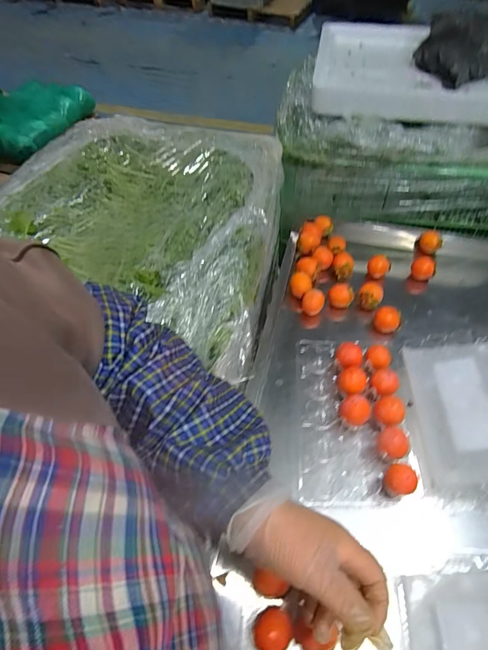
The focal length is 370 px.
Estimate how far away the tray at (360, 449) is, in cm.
50.7
